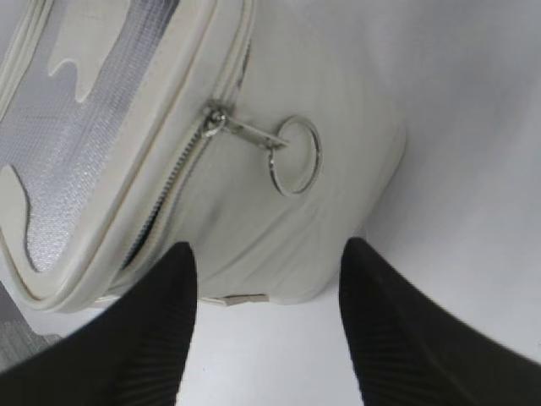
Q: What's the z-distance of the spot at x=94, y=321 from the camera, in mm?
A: From where the picture was taken, the spot at x=94, y=321 is about 80 millimetres away.
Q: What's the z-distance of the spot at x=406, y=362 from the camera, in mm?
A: From where the picture was taken, the spot at x=406, y=362 is about 71 millimetres away.
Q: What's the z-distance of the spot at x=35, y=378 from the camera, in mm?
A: From where the picture was taken, the spot at x=35, y=378 is about 62 millimetres away.
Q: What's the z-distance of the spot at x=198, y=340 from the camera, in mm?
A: From where the picture was taken, the spot at x=198, y=340 is about 226 millimetres away.
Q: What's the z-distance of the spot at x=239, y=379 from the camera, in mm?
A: From where the picture was taken, the spot at x=239, y=379 is about 202 millimetres away.
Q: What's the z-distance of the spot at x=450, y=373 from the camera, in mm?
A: From where the picture was taken, the spot at x=450, y=373 is about 61 millimetres away.
